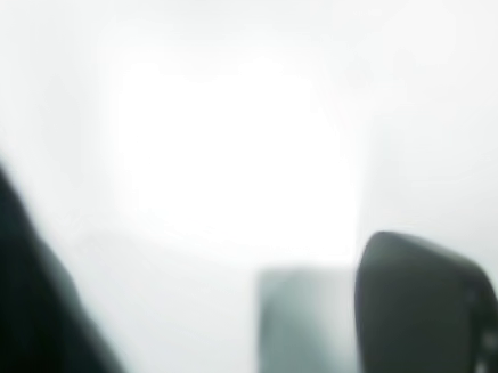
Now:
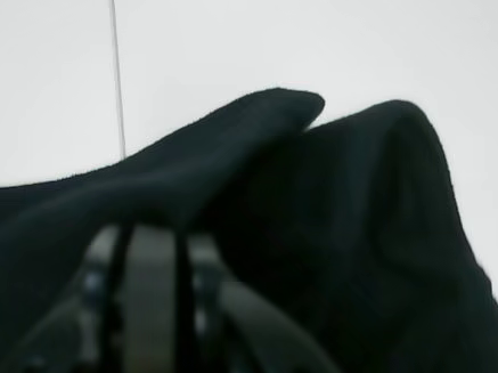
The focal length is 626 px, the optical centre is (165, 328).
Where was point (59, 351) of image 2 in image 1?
on the gripper
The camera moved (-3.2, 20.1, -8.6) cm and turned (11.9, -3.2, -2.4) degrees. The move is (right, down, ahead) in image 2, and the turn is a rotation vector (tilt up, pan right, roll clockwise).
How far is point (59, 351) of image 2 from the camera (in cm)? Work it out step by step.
In image 1: it moves with the camera, so can't triangulate
Estimated depth ≈ 9.0 cm
